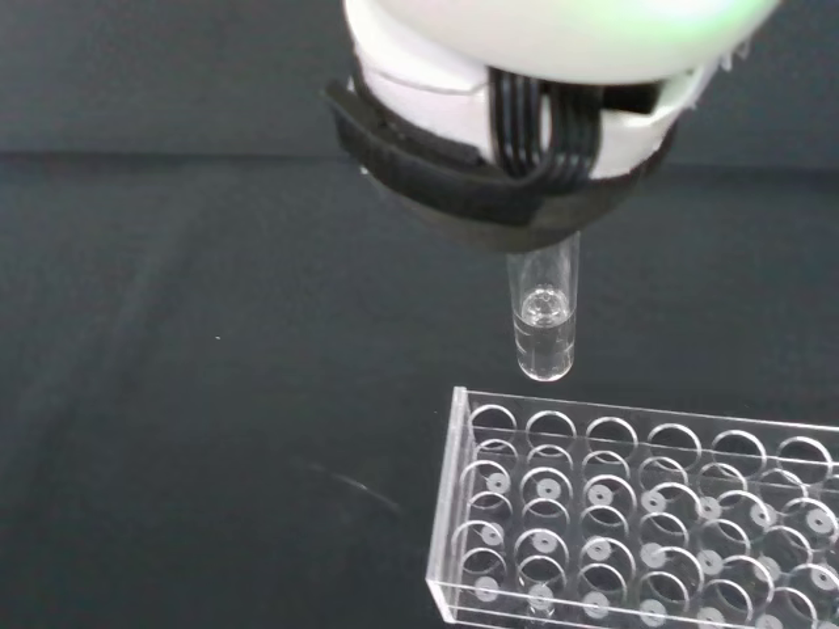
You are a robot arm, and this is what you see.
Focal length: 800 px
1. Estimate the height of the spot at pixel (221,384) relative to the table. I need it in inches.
0.0 in
